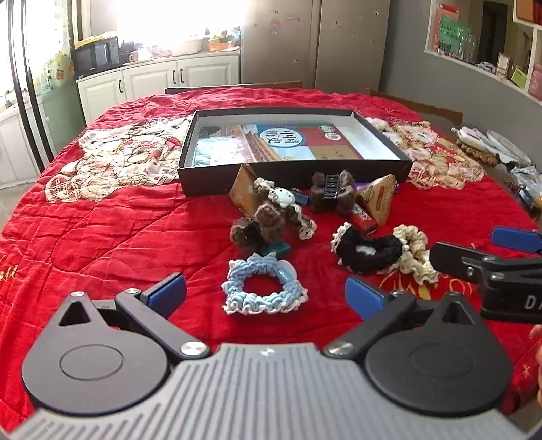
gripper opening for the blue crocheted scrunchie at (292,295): 6 centimeters
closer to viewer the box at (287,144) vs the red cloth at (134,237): The red cloth
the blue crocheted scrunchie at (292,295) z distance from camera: 18 centimeters
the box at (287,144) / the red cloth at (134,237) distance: 27 centimeters
